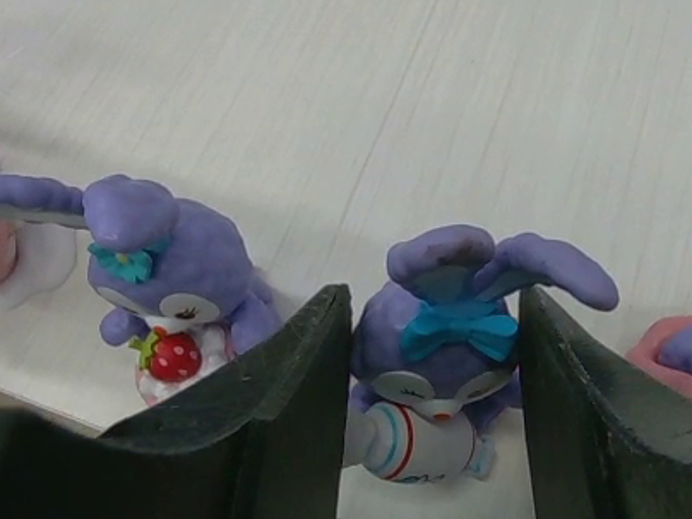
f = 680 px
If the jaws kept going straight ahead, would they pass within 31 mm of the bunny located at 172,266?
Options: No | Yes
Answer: No
